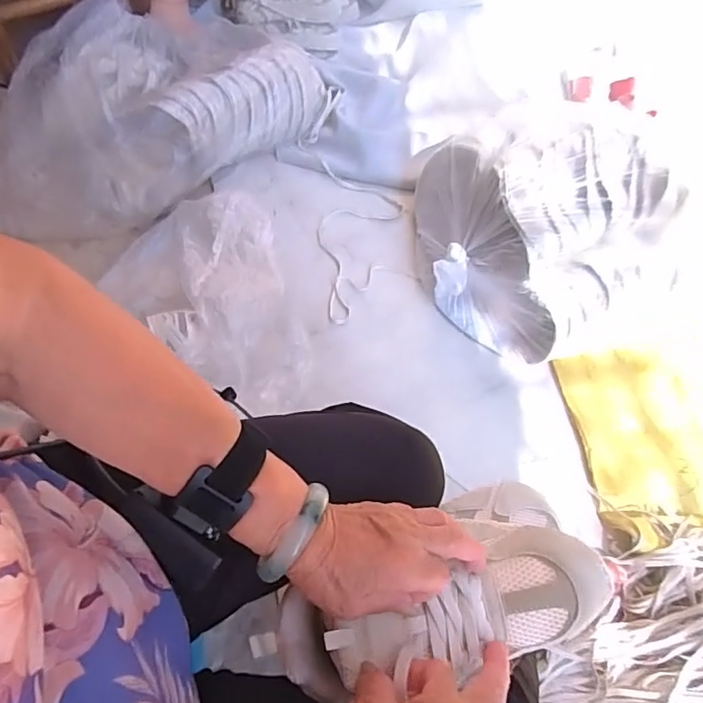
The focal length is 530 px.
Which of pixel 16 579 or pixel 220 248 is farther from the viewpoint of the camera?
pixel 220 248

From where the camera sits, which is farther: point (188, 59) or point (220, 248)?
point (188, 59)

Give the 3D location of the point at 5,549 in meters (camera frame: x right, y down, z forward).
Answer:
(-0.141, 0.080, 0.207)

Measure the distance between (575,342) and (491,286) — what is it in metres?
0.166

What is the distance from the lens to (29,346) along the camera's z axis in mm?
244

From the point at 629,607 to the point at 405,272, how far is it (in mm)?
631

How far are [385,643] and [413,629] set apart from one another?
21 mm

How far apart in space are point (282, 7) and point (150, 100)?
409mm

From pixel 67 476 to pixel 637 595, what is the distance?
752 mm

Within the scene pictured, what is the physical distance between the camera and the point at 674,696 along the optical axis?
65.4 cm

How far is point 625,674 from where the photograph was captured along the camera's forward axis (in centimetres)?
68.7

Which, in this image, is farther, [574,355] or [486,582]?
[574,355]

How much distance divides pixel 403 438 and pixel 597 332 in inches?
22.65

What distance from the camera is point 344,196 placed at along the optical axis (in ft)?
3.489

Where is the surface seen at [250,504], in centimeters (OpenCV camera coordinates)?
(-5.6, 8.5, 29.0)

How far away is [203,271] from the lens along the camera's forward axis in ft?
2.691

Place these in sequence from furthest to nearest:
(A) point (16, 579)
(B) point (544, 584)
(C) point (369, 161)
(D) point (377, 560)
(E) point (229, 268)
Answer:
1. (C) point (369, 161)
2. (E) point (229, 268)
3. (B) point (544, 584)
4. (D) point (377, 560)
5. (A) point (16, 579)

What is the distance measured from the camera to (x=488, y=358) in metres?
0.934

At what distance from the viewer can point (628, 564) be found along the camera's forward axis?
76.5cm

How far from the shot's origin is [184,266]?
0.829 m

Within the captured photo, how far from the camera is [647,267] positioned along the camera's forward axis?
2.922ft

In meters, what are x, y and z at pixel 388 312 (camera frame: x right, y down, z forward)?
(0.064, -0.068, 0.951)

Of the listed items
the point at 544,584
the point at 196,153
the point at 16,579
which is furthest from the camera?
the point at 196,153
